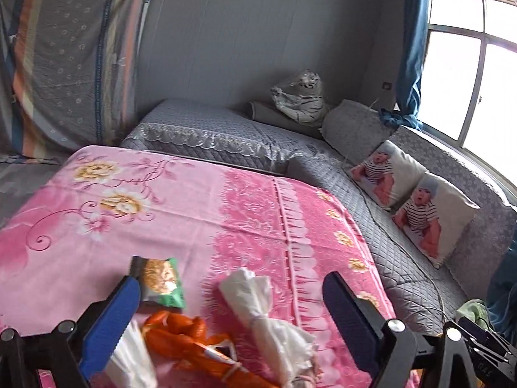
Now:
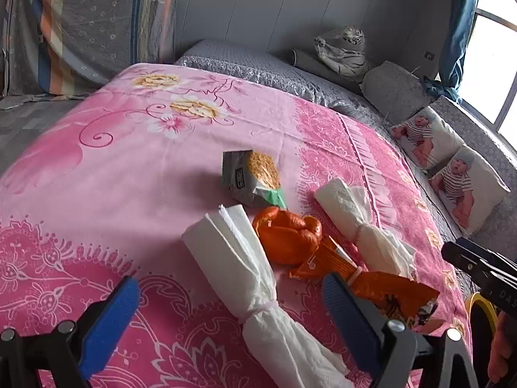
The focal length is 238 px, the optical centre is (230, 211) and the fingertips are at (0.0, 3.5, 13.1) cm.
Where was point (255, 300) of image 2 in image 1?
out of view
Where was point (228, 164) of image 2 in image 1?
[133, 269]
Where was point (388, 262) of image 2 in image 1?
[274, 356]
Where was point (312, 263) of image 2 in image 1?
[187, 362]
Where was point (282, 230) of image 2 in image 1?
[163, 333]
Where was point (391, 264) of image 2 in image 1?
[275, 357]
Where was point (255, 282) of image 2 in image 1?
[128, 378]
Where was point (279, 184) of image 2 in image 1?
[178, 284]
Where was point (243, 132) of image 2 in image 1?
[160, 227]
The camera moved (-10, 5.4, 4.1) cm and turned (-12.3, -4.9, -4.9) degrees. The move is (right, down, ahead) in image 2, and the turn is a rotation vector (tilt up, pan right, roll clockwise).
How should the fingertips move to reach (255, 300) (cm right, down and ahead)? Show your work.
In image 1: out of view, so can't triangulate
Estimated depth ≈ 14.9 cm
Right of the camera ≈ 1.6 cm
Down from the camera ≈ 5.9 cm
From the fingertips = (right, down, depth) − fingertips = (1.6, 5.9, 14.9) − (0.0, 3.5, 13.1) = (1.6, 2.4, 1.8) cm
Between the fingers? no
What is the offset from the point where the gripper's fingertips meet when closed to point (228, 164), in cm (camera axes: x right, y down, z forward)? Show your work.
In image 1: (133, 269)
Lens distortion: too large to triangulate
Estimated depth ≈ 25.3 cm
Right of the camera = (x − centre x) × depth / focal length = (228 − 230) × 25.3 / 238 = -0.2 cm
Down from the camera = (y − centre y) × depth / focal length = (164 − 211) × 25.3 / 238 = -5.0 cm
From the fingertips = (right, down, depth) − fingertips = (-0.2, -5.0, 25.3) − (0.0, 3.5, 13.1) = (-0.2, -8.5, 12.2) cm
Between the fingers? no
